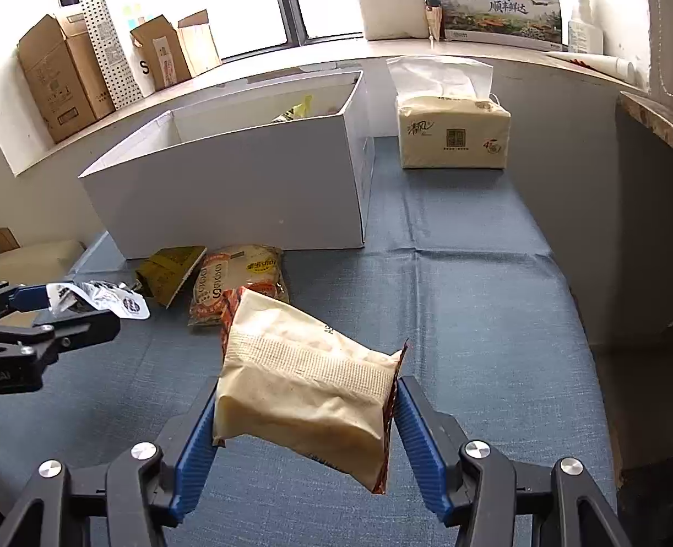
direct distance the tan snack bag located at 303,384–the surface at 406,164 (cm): 35.0
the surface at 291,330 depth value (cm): 11.9
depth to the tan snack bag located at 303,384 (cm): 10.4
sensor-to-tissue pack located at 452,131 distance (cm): 35.3
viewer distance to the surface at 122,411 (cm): 20.1
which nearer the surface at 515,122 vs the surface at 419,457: surface at 419,457
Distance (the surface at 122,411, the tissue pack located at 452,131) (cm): 42.6
